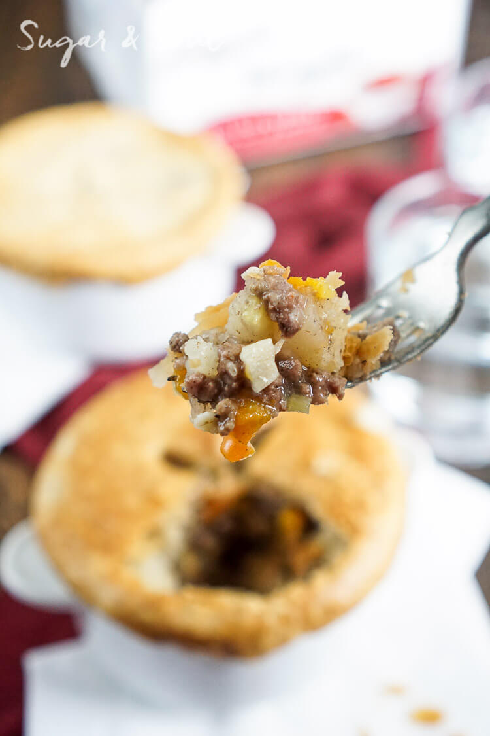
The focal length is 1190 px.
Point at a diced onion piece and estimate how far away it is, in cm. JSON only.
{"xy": [260, 364], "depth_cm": 22.7}
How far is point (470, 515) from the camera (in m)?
0.36
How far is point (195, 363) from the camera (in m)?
0.23
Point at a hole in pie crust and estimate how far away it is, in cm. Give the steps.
Location: (255, 542)
Opposite edges: (184, 549), (338, 534)
Apparent size = sqrt((338 - 184)^2 + (549 - 534)^2) = 155 px
True size ≈ 4.5 cm
Distance = focal length * true size / apparent size = 1190 * 4.5 / 155 = 34.5 cm
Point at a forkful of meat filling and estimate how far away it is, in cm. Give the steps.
Location: (270, 353)
Opposite edges: (158, 386), (391, 324)
Apparent size = sqrt((391 - 158)^2 + (386 - 324)^2) = 241 px
True size ≈ 4.8 cm
Distance = focal length * true size / apparent size = 1190 * 4.8 / 241 = 23.7 cm
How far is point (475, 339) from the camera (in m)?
0.42
